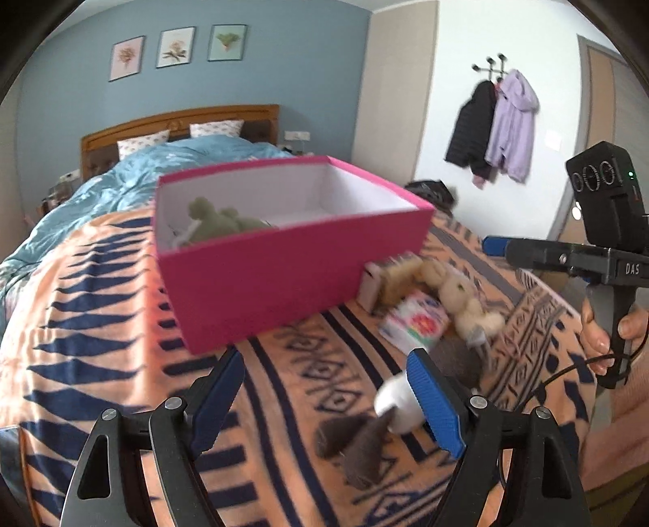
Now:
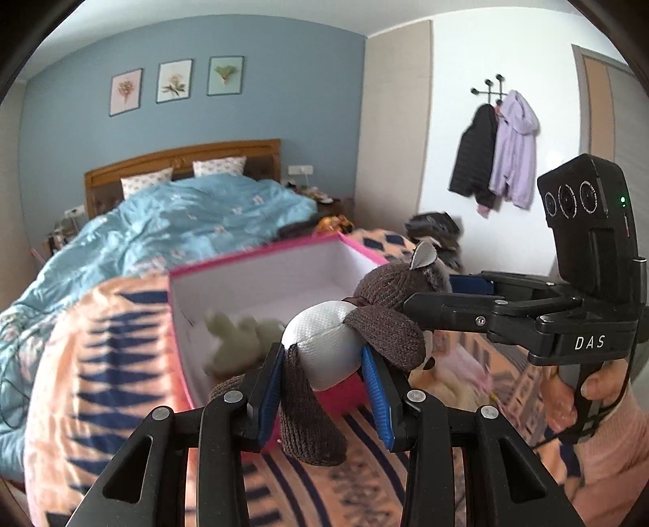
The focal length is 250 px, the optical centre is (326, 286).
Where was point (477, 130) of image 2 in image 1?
[476, 104]
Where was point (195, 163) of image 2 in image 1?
[192, 125]
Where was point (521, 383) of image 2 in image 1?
[516, 314]
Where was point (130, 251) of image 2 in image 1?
[123, 200]
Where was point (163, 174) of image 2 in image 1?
[160, 136]
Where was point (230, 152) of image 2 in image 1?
[228, 115]
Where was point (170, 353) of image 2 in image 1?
[149, 257]
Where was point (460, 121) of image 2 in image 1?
[460, 96]
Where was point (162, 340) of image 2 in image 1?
[144, 249]
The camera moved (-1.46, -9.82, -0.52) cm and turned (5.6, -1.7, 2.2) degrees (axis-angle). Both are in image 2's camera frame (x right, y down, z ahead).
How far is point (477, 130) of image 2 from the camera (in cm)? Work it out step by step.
Same point in image 1: (476, 104)
Lens distortion: too large to triangulate
Depth ≈ 114.2 cm
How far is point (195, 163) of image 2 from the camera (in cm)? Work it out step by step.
Same point in image 1: (192, 125)
Lens distortion: too large to triangulate
Depth ≈ 159.6 cm
